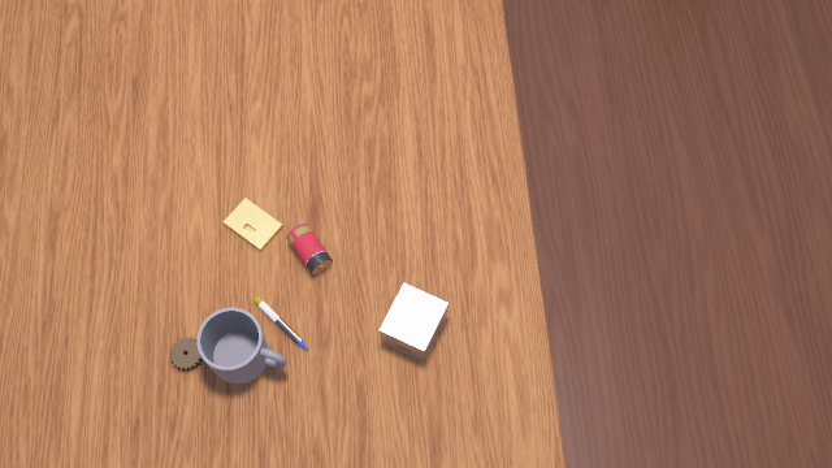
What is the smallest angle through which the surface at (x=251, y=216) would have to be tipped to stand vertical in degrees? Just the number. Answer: 89
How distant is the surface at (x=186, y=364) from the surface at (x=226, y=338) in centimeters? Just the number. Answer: 5.9
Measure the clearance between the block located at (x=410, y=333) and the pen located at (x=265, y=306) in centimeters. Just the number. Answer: 9.1
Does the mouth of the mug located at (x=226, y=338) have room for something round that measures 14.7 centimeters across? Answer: No.
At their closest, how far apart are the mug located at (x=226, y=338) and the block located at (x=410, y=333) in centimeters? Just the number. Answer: 11.7
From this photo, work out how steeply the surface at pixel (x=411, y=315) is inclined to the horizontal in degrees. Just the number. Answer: 0
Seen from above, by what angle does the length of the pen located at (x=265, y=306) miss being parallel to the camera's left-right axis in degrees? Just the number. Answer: 44
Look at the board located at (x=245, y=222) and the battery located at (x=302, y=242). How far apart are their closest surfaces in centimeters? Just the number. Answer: 2.0
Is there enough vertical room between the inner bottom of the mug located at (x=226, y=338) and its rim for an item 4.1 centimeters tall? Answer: Yes.
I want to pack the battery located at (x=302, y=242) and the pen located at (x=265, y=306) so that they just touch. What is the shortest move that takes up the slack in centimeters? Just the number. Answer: 6.7
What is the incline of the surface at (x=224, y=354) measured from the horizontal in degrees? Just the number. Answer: 0
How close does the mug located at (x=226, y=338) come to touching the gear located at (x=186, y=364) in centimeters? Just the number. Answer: 0.7
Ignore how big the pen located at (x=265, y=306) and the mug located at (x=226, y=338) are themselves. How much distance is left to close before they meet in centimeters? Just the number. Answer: 2.2
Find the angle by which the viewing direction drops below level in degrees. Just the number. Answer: 67
